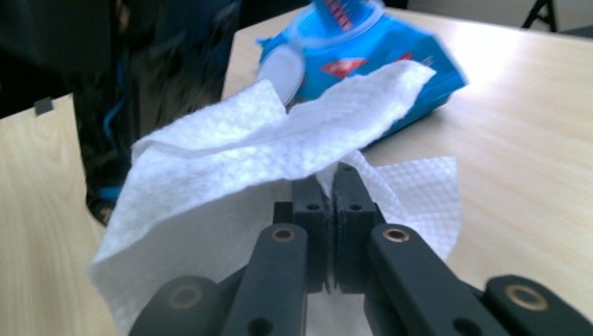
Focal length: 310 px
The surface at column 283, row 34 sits 31.9 cm from the camera.
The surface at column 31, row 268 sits 20.6 cm from the camera.
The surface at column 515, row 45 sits 35.7 cm from the camera.
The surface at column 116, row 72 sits 7.1 cm from the camera.
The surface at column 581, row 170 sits 20.7 cm from the camera.
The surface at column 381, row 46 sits 22.4 cm from the camera.
